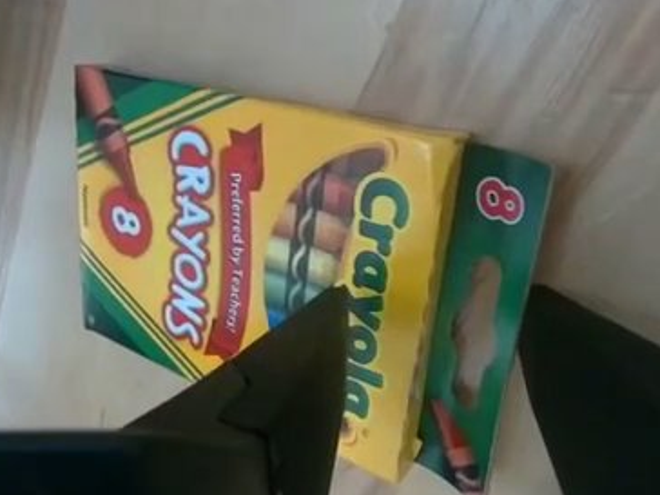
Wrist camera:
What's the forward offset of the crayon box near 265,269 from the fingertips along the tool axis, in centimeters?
1.2 cm
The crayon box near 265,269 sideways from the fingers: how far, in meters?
0.035 m left
